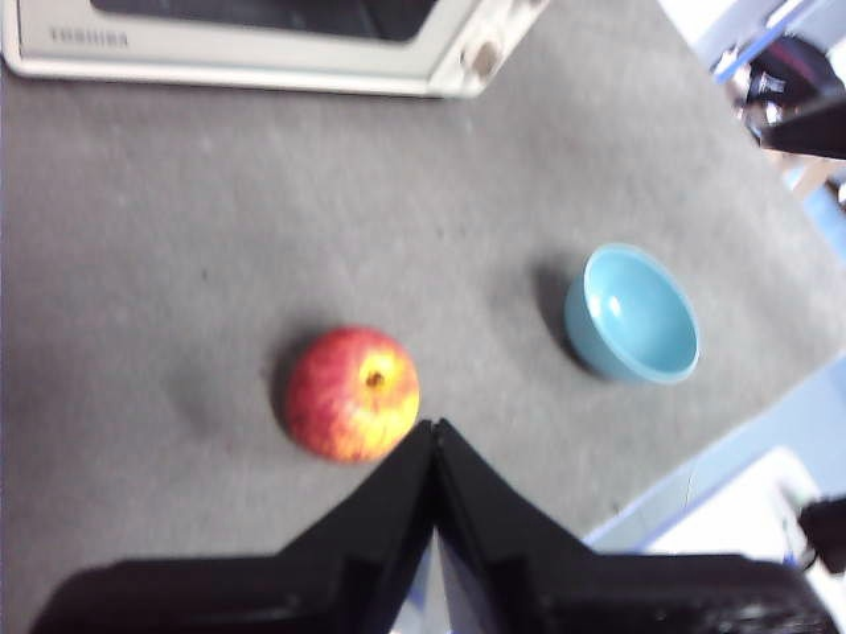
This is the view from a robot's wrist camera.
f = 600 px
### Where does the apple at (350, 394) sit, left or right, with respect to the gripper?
left

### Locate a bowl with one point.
(635, 313)

